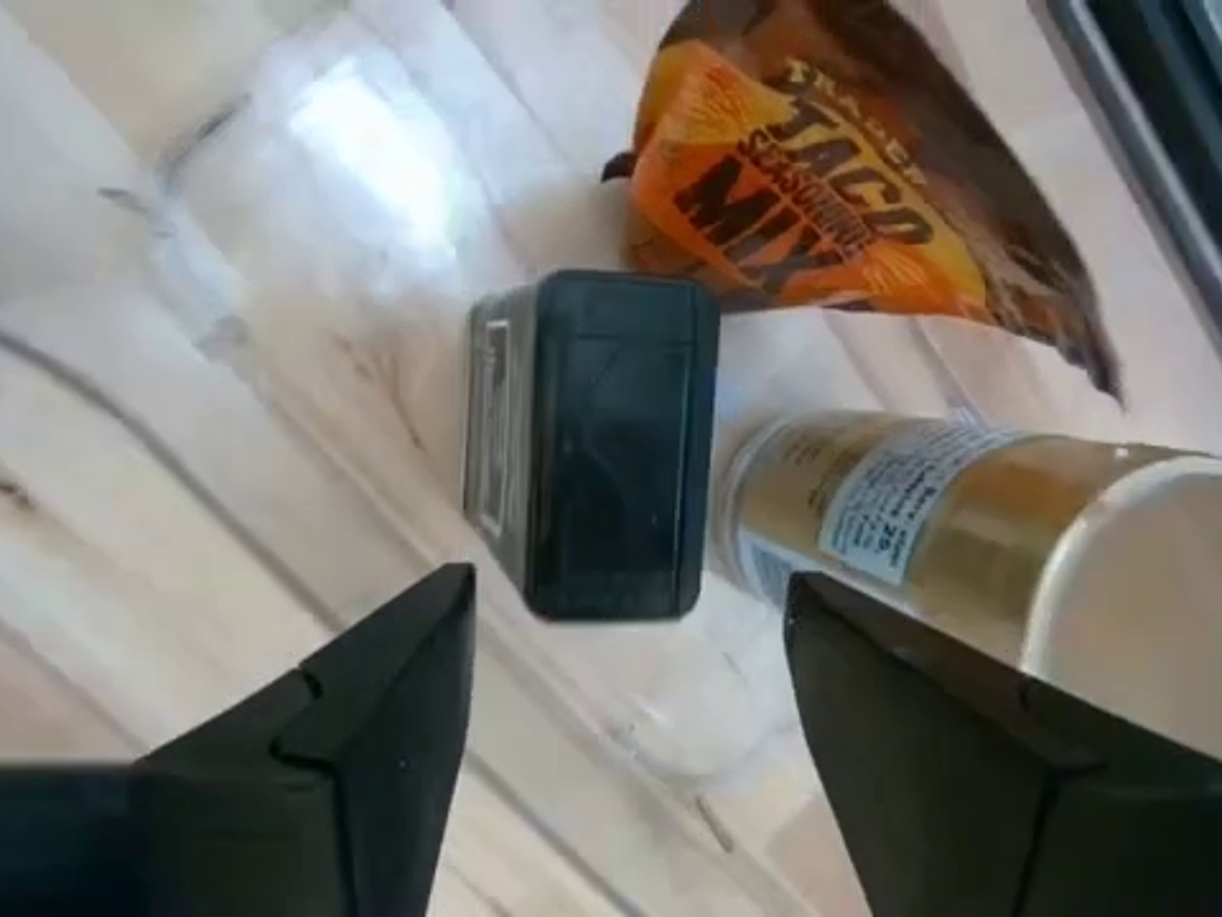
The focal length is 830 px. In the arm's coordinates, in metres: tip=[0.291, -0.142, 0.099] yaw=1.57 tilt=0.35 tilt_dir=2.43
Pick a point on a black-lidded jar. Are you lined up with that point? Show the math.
Black-lidded jar: pixel (596, 447)
Spot straight below the gripper: (585, 559)
Gap right in the picture ≈ 0.002 m
Gap up in the picture ≈ 0.019 m
Picture right, in the arm's axes = (cos(yaw), sin(yaw)) = (cos(1.57), sin(1.57)) = (0.001, 1.000)
Picture up, in the arm's axes = (-sin(yaw), cos(yaw)) = (-1.000, 0.001)
Move = gap right × picture right + gap up × picture up = 0.002 × (0.001, 1.000) + 0.019 × (-1.000, 0.001) = (-0.019, 0.002) m
New position = tip + move = (0.291, -0.142) + (-0.019, 0.002) = (0.272, -0.140) m
Distance to move = √((-0.019)² + 0.002²) = 0.019 m
Lined up (within 0.02 m)? 0.019 < 0.02, so yes
